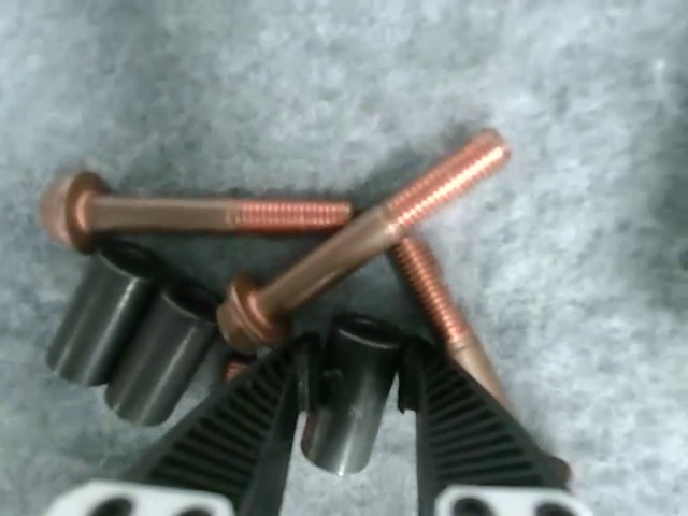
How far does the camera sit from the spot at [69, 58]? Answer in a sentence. The estimated depth of the spot at [69, 58] from the camera is 122 mm.
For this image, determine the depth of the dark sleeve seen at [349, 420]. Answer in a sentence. From the lens, the dark sleeve seen at [349, 420] is about 114 mm away.
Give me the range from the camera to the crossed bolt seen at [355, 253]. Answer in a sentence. Along the camera's viewing axis, the crossed bolt seen at [355, 253] is 117 mm out.
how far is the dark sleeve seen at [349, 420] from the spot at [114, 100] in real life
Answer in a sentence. Taking depth into account, the spot at [114, 100] and the dark sleeve seen at [349, 420] are 98 mm apart.
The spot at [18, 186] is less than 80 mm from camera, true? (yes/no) no
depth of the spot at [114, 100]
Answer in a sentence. The spot at [114, 100] appears at a camera distance of 123 mm.
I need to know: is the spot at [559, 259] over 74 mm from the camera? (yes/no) yes
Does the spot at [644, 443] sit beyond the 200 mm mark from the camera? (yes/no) no
